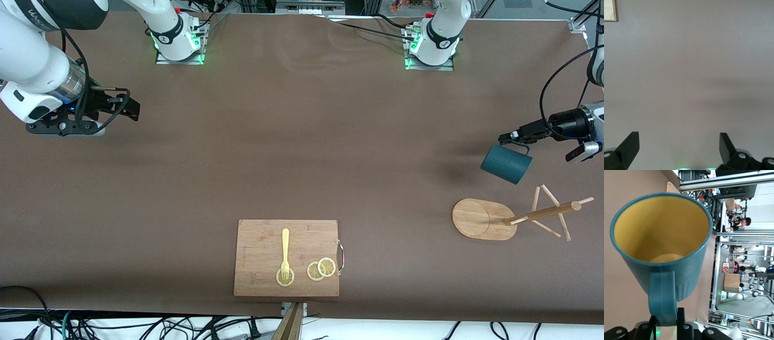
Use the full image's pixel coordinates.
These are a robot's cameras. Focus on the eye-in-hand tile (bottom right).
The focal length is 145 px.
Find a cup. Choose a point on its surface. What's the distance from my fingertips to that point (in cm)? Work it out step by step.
Where the fingertips would meet: pixel (668, 315), depth ≈ 16.4 cm
Cup: pixel (666, 244), depth ≈ 17.5 cm
Ahead = object depth - fingertip depth = 17.5 - 16.4 = 1.1 cm
Right of the fingertips ≈ -0.4 cm
Down from the fingertips ≈ -8.2 cm
Straight-line distance = √(ahead² + right² + down²) = √(1.1² + (-0.4)² + (-8.2)²) = 8.3 cm
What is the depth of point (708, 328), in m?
0.114
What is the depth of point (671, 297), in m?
0.093
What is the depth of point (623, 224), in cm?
12.5
